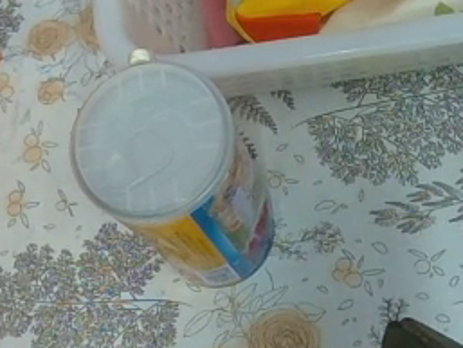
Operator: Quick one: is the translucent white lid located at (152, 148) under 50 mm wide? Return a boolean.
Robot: false
